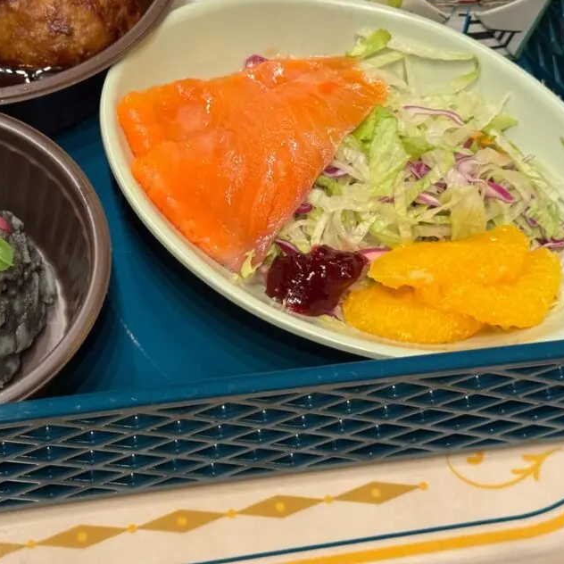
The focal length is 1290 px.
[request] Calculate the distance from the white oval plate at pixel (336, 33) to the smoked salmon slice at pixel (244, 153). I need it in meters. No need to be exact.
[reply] 0.07
